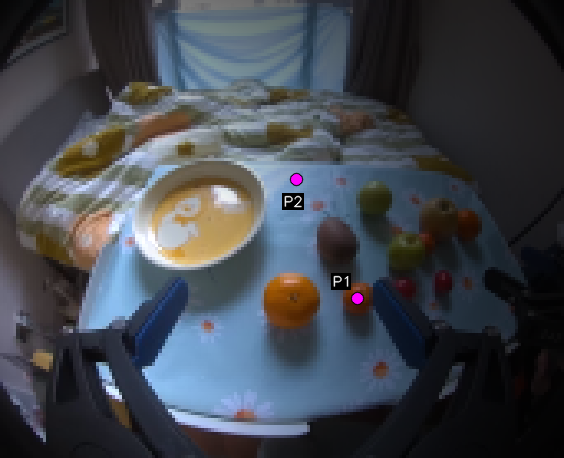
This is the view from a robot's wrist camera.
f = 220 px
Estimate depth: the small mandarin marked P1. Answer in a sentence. Its depth is about 8.3 inches.
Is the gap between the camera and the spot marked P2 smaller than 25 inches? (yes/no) yes
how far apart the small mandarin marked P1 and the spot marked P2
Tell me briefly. Somewhere around 9.0 inches.
